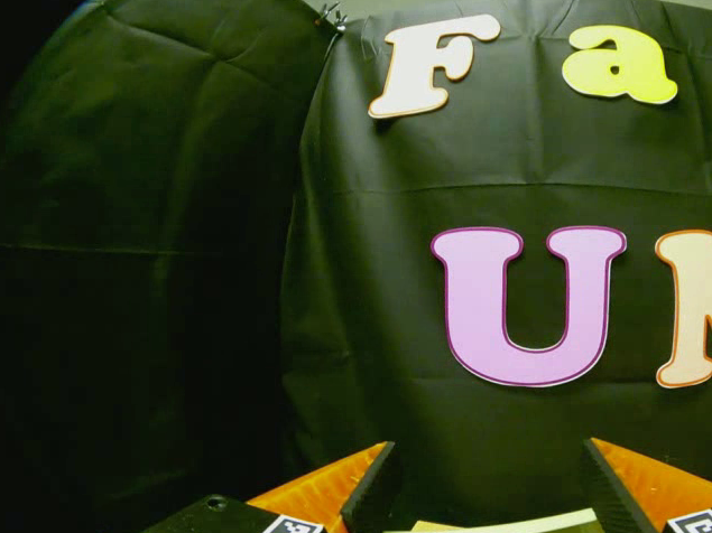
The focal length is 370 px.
From where the picture was taken, pixel x=278, y=237 is about 0.699 m away.
The distance from pixel x=488, y=195 to pixel x=612, y=318 is 0.305 m.
Comparing how far pixel x=488, y=195 and pixel x=612, y=318 are from the camera, the farther is pixel x=488, y=195.
Between pixel x=260, y=479 and pixel x=549, y=328, the one lying at greater depth is pixel x=260, y=479.
The distance from pixel x=260, y=479 to pixel x=278, y=237 is 0.551 m.
